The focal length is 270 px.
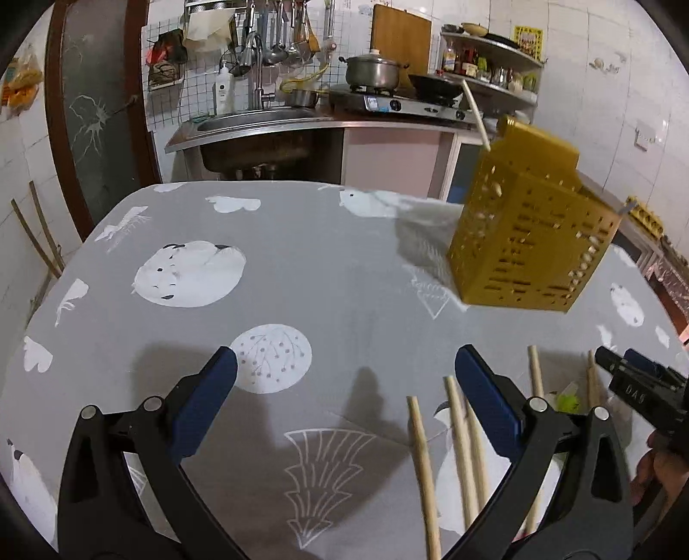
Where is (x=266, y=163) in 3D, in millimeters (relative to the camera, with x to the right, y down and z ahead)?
(-284, -403, 886)

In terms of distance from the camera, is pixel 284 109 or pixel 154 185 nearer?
pixel 154 185

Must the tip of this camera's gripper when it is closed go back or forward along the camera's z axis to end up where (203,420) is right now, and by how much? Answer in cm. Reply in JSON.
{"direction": "back", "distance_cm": 6.0}

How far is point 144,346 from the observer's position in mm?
159

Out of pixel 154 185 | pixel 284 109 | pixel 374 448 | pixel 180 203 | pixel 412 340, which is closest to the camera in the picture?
pixel 374 448

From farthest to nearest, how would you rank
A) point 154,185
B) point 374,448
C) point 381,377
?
point 154,185, point 381,377, point 374,448

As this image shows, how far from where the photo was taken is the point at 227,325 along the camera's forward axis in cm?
18.7

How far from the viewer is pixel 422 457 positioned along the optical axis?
127 mm

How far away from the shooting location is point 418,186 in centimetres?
127.7

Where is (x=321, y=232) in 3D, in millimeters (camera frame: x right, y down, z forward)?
(-24, -45, 283)

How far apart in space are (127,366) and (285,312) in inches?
5.47

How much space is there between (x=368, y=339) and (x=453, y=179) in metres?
1.338

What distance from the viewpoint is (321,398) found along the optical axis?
15.5cm

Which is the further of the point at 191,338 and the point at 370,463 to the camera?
the point at 191,338

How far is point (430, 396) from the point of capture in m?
0.160

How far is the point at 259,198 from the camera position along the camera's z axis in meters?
0.333

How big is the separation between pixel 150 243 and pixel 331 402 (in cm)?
26.1

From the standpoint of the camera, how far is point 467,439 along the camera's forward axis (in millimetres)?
135

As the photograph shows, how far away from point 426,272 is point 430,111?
1099 mm

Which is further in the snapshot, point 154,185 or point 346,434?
point 154,185

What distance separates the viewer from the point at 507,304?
224mm

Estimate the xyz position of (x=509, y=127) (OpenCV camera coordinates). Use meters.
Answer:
(0.151, -0.135, 0.182)

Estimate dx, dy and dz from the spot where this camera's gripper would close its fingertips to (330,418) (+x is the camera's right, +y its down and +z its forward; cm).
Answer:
(-0.8, 5.3, 1.4)

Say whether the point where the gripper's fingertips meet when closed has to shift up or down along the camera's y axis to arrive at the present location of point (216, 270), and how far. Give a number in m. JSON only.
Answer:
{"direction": "up", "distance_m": 0.038}

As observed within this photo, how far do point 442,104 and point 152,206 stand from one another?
4.423 feet

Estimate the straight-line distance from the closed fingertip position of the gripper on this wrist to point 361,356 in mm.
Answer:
56

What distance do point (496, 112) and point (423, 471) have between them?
2166 mm
